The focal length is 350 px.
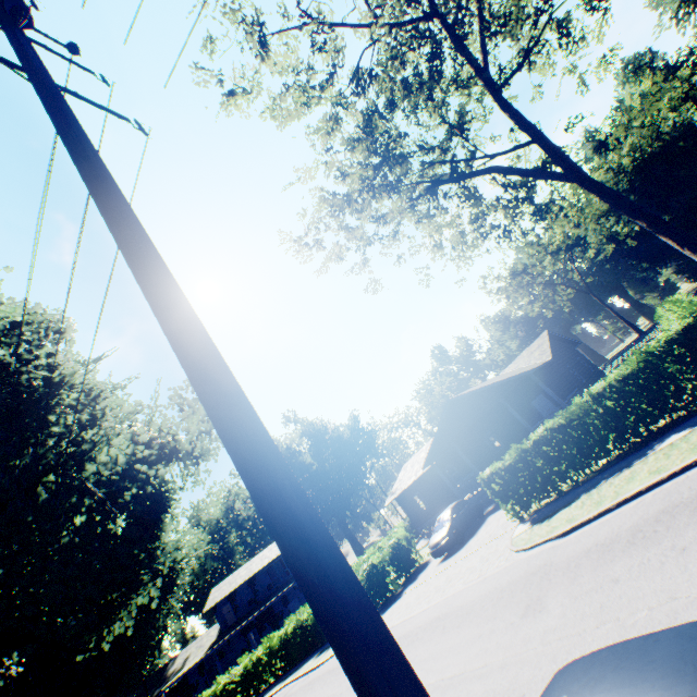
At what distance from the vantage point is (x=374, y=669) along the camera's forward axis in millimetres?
1208

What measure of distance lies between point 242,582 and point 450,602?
3651cm

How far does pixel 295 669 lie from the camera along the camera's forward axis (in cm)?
2161

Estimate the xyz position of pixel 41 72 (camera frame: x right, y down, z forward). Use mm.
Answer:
(-3081, -2774, 3502)

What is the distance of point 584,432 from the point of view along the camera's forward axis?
41.2 feet

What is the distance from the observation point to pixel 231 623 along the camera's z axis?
127 feet

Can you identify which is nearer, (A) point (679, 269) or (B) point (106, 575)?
(B) point (106, 575)

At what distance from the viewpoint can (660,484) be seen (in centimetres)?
827

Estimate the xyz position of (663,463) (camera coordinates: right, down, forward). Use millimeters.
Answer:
(7987, 2911, 8828)

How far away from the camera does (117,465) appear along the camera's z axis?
1380 centimetres

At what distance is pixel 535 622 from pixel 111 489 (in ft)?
46.7

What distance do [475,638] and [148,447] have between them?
16.8m

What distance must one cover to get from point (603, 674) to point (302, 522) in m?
2.43

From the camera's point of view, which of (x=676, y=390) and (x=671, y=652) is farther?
(x=676, y=390)

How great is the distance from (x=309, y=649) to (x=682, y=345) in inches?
1057

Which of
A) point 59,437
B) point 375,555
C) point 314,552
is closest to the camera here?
point 314,552

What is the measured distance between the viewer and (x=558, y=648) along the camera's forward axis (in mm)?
5797

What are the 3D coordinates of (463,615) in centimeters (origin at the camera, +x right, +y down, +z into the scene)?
(327, 760, 991)

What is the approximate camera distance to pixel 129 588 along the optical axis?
53.1ft

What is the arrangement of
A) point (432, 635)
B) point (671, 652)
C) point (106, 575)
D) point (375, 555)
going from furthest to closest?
point (375, 555) > point (106, 575) > point (432, 635) > point (671, 652)

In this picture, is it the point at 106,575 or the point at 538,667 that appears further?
the point at 106,575

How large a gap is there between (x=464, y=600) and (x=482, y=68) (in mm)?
20168

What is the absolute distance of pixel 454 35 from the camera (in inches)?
529
